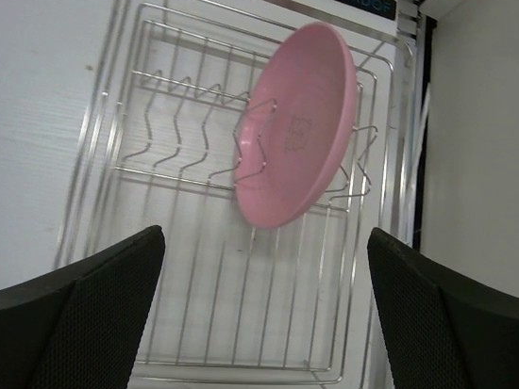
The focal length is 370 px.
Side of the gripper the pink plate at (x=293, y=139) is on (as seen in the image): right
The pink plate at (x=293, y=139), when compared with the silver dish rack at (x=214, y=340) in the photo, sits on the right.
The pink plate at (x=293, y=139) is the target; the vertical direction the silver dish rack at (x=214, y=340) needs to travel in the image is up.
